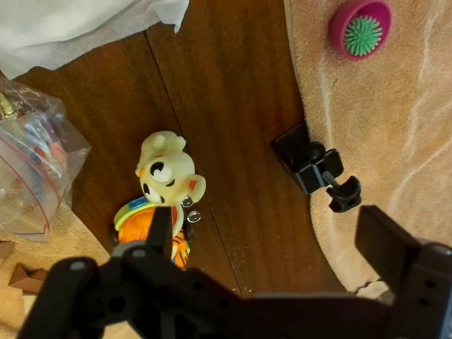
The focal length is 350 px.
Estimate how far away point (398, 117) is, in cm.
48.3
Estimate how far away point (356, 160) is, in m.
0.51
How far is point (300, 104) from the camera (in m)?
0.42
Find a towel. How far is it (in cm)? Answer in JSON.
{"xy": [400, 106], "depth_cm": 47.2}
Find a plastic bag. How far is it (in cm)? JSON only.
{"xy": [39, 146], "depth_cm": 31.2}
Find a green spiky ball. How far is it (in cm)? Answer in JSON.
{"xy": [363, 29], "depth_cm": 34.7}
